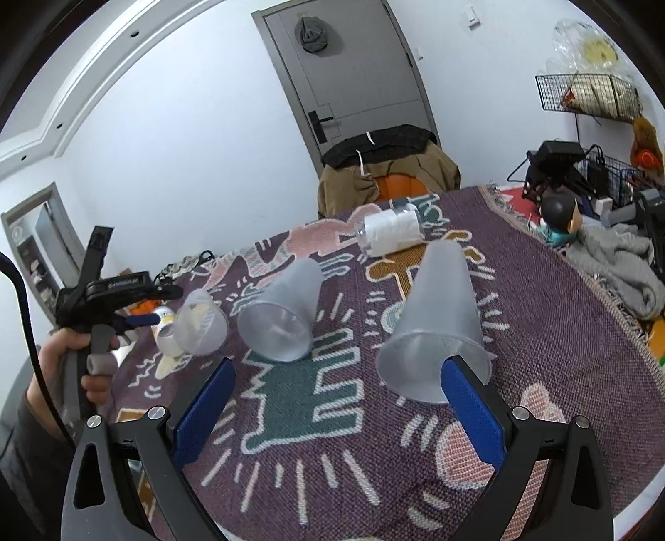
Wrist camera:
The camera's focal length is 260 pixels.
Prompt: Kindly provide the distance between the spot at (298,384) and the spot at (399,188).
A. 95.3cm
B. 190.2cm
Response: A

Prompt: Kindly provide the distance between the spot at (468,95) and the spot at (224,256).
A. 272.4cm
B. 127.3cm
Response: B

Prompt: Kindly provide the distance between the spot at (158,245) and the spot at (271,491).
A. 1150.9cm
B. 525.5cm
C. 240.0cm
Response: C

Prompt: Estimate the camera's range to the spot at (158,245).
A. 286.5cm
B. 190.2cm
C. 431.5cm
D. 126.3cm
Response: B

